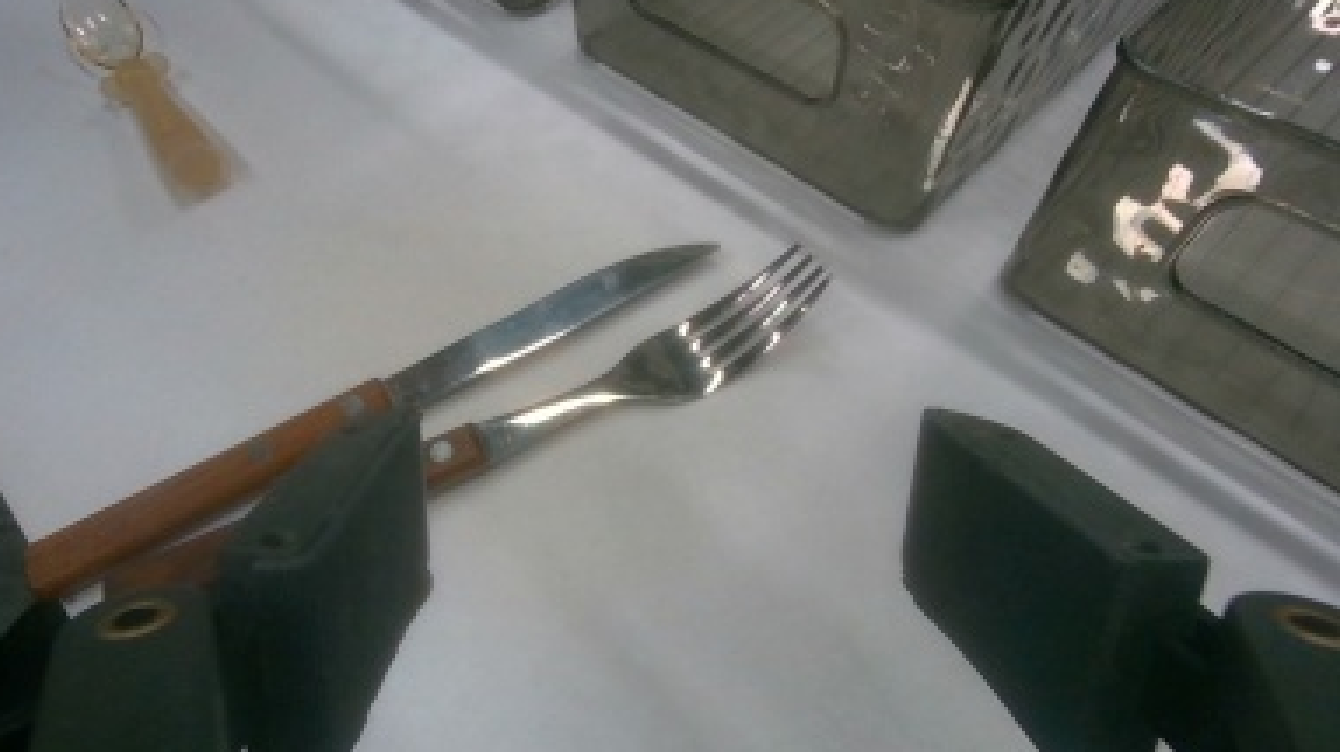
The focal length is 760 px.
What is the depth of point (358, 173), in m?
0.268
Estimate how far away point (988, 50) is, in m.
0.182
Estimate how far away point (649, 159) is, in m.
0.263
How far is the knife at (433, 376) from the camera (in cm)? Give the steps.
Physical size ≈ 20.0 cm
Opposite edges: (28, 579), (694, 246)
Apparent size = √((694 − 28)² + (579 − 246)²) = 745 px
Depth = focal length × physical size / apparent size = 760 × 20.0 / 745 = 20.4 cm
